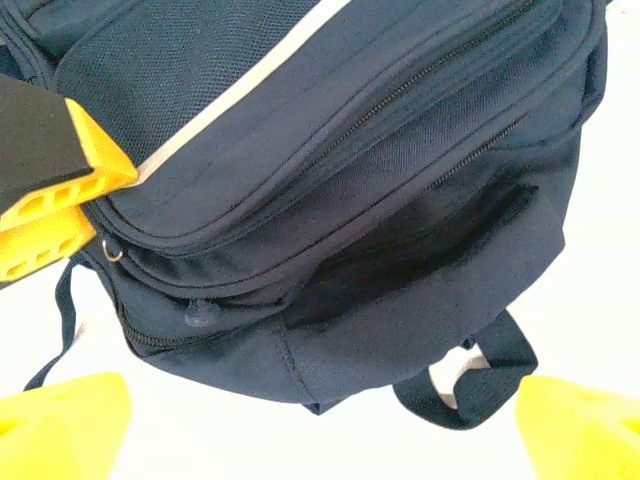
Query: What's the depth to the point at (239, 20)? Report lengths in centimeters. Just the number.
Result: 14.3
Query: Can you measure the point at (584, 247) to the point at (77, 370)? Report lengths in centimeters. Just the number.
Result: 32.1
Query: Estimate how far from the lens the point at (77, 370) is. Report lengths in centimeters. Just the number.
Result: 24.2
Query: Estimate the distance between the camera and the point at (338, 200). Report lengths in centimeters. Just the number.
Result: 15.6
Query: Taking 7 centimetres as the threshold, is the point at (426, 91) beyond it from the camera?
Result: yes
Query: What's the distance between the point at (426, 91) and the point at (332, 55)? Report lengths in centimeters. Just the number.
Result: 3.6
